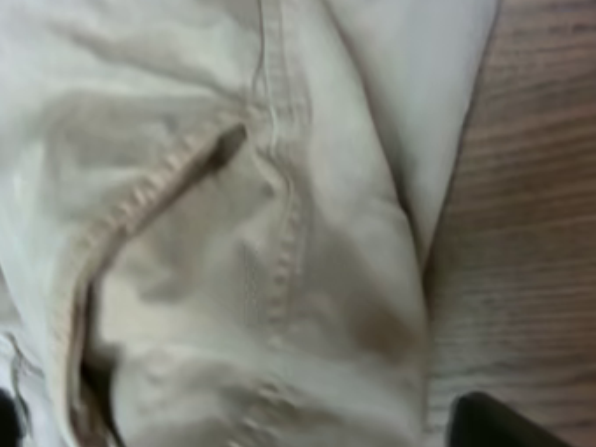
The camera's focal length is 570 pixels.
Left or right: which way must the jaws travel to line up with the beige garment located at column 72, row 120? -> left
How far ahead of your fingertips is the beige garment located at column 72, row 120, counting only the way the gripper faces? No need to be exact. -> about 6 inches
